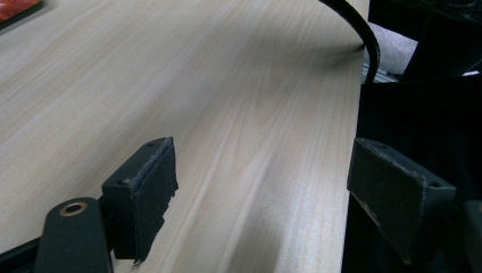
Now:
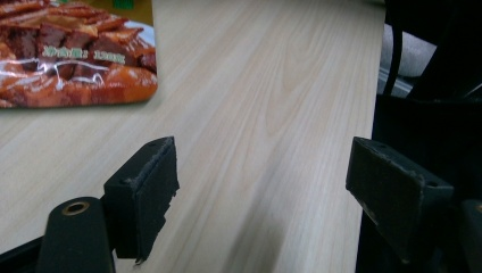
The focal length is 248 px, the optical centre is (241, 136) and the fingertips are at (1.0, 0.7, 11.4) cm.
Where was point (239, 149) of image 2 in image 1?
[231, 138]
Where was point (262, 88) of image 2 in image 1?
[251, 80]
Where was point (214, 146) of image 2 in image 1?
[207, 135]
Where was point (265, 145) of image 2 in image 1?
[256, 133]
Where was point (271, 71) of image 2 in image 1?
[260, 65]
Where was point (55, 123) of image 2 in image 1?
[55, 117]
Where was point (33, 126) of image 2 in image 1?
[35, 121]
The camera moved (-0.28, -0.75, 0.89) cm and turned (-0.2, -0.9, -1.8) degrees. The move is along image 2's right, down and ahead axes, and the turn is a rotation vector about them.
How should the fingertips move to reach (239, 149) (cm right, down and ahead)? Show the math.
Same point in image 1: (231, 138)
Lens distortion: small
Corrected for the turn = (231, 138) rotated by (0.2, 0.9, 1.8) degrees = (235, 137)
Parallax in y = 137 - 149 = -12 px
Pixels from centre = 137 - 136 = 1 px
Depth = (focal length * move down - pixels from centre * move ahead) / parallax = (248 * (-0.75) - 1 * 0.89) / (-12) = (-186 - 0.89) / (-12) = -186.89 / (-12) = 15.6 cm
Right of the camera = (x - centre x) * depth / focal length = (239 - 241) * 15.6 / 248 = -0.1 cm
Down from the camera = (y - centre y) * depth / focal length = (149 - 136) * 15.6 / 248 = 0.8 cm
From the fingertips = (right, down, depth) - fingertips = (-0.1, 0.8, 15.6) - (1.0, 0.7, 11.4) = (-1.1, 0.1, 4.2) cm
Between the fingers? no
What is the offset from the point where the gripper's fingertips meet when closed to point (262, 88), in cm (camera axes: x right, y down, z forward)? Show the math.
Same point in image 1: (251, 80)
Lens distortion: small
Corrected for the turn = (251, 80) rotated by (0.2, 0.9, 1.8) degrees = (257, 79)
Parallax in y = 79 - 88 = -9 px, too small to triangulate
Depth ~ 18.0 cm
Right of the camera = (x - centre x) * depth / focal length = (262 - 241) * 18.0 / 248 = 1.5 cm
Down from the camera = (y - centre y) * depth / focal length = (88 - 136) * 18.0 / 248 = -3.5 cm
From the fingertips = (right, down, depth) - fingertips = (1.5, -3.5, 18.0) - (1.0, 0.7, 11.4) = (0.5, -4.2, 6.6) cm
Between the fingers? no
